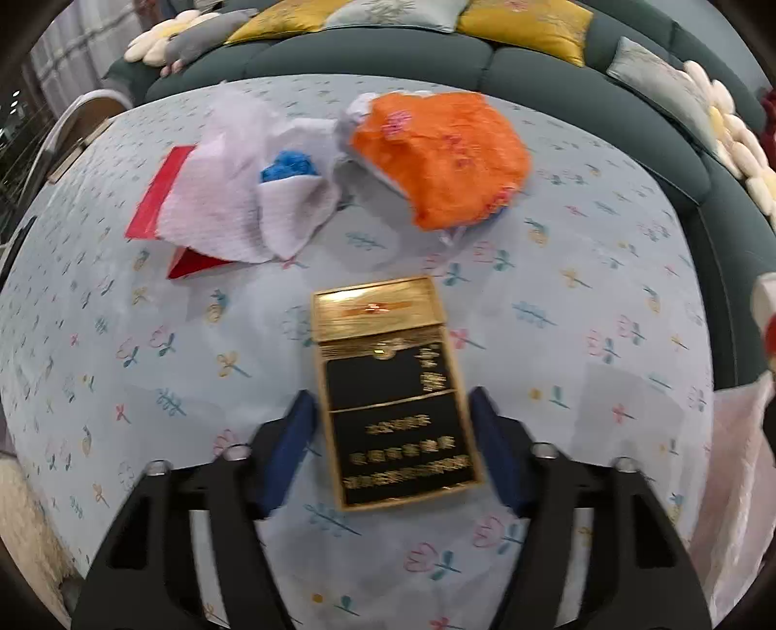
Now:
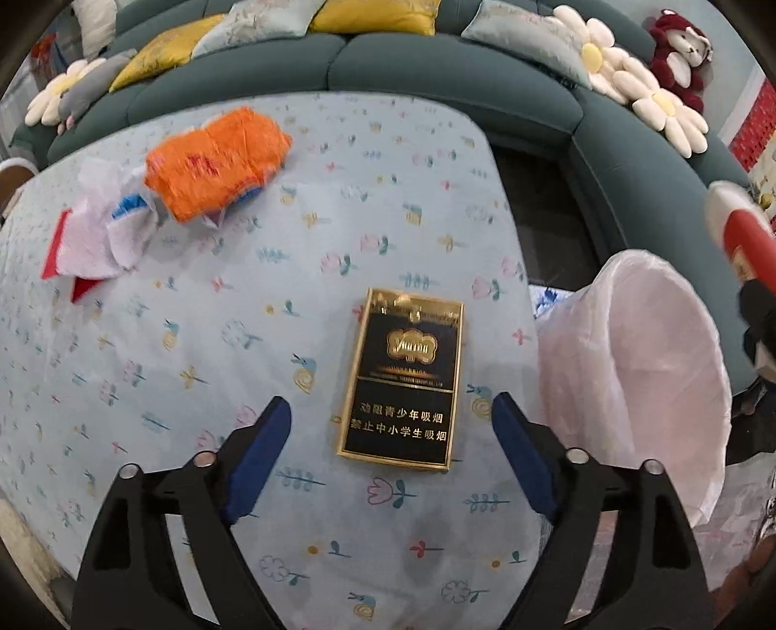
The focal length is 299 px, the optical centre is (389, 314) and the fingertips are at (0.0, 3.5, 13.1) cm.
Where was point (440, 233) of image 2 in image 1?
[673, 330]
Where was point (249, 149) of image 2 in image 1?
[485, 150]
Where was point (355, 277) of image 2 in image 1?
[618, 369]
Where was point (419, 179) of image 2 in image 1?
[649, 255]
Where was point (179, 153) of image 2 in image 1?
[426, 122]
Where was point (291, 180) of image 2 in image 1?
[533, 211]
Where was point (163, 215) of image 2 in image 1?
[348, 195]
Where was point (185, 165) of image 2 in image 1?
[442, 143]
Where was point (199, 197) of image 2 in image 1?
[459, 200]
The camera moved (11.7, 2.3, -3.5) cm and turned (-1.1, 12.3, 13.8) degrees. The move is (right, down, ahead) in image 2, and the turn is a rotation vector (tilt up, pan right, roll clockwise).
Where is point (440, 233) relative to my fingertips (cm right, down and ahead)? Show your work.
Match in image 1: (673, 330)
Lens distortion: too large to triangulate
Estimated depth: about 20.4 cm
Right of the camera: about 3.6 cm
Down from the camera: about -5.7 cm
From the fingertips = (right, down, depth) - fingertips = (3.6, -5.7, 20.4) - (0.0, 3.5, 13.1) = (3.6, -9.2, 7.3) cm
Between the fingers? no
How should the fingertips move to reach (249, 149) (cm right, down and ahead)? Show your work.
Match in image 1: (485, 150)
Lens distortion: too large to triangulate
Estimated depth: about 20.2 cm
Right of the camera: about -11.7 cm
Down from the camera: about -13.8 cm
From the fingertips = (right, down, depth) - fingertips = (-11.7, -13.8, 20.2) - (0.0, 3.5, 13.1) = (-11.7, -17.3, 7.1) cm
Between the fingers? no
